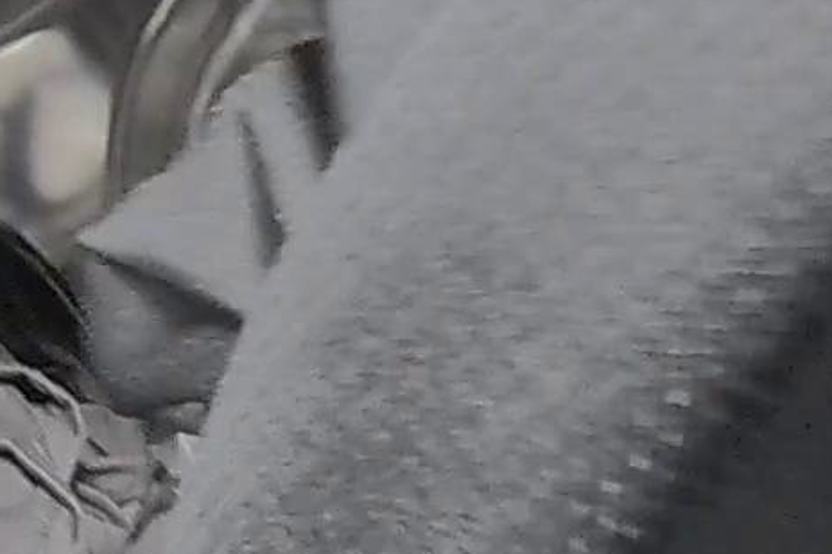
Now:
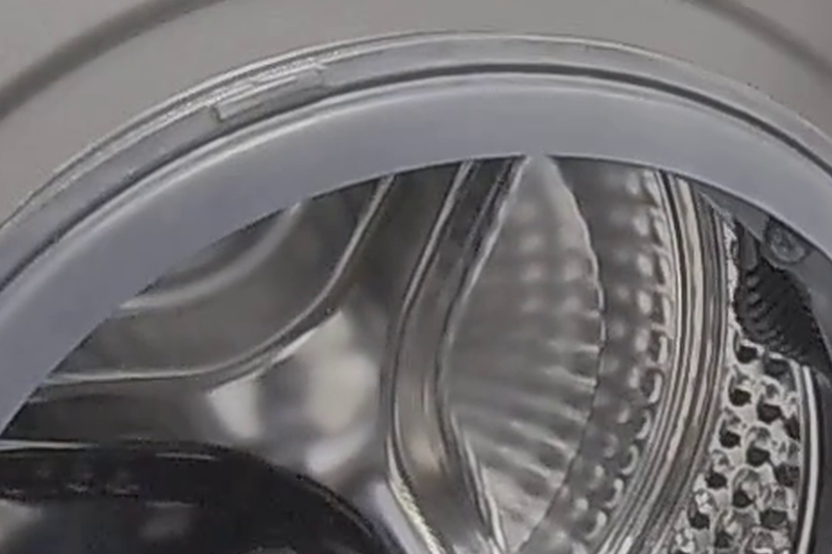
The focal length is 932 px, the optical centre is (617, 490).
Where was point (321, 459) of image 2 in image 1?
[44, 229]
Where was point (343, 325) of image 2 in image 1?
[70, 49]
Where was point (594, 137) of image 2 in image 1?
out of view
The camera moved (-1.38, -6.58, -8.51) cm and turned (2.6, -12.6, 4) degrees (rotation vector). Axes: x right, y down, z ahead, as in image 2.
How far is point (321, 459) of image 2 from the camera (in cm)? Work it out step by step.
Same point in image 1: (44, 229)
Lens distortion: too large to triangulate
Depth by eye ~ 46.8 cm
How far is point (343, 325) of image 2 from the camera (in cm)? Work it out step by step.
Same point in image 1: (70, 49)
Lens distortion: too large to triangulate
Depth by eye ~ 44.5 cm
